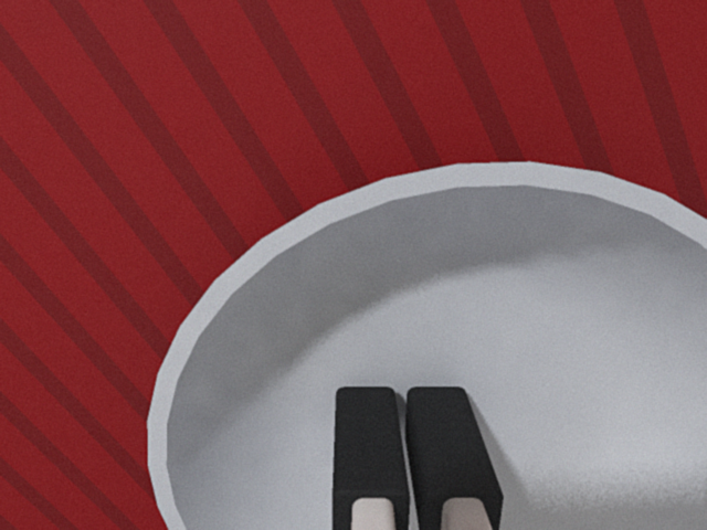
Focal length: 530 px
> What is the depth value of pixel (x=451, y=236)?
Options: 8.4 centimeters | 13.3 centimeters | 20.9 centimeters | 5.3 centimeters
8.4 centimeters
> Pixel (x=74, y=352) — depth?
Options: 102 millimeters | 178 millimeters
102 millimeters
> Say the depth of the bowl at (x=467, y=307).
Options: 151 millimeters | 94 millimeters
94 millimeters
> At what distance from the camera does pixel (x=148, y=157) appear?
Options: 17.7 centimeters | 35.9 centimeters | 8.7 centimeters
8.7 centimeters
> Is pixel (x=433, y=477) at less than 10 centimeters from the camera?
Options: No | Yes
Yes
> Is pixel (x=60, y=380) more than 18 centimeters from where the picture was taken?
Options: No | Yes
No
